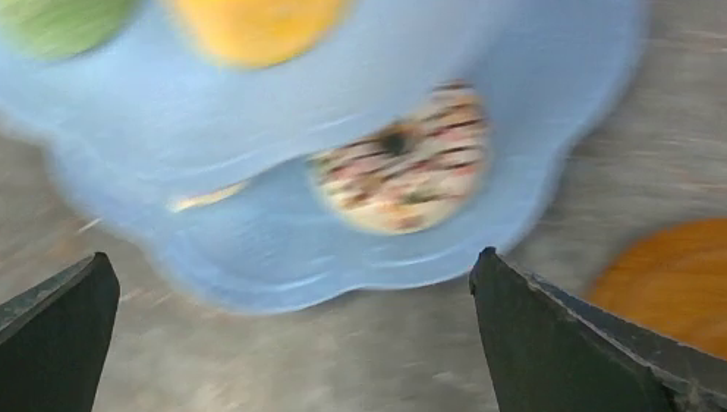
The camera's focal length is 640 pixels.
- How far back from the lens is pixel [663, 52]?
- 26.6cm
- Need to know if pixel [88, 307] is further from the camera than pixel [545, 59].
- no
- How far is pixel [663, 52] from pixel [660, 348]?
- 20.5cm
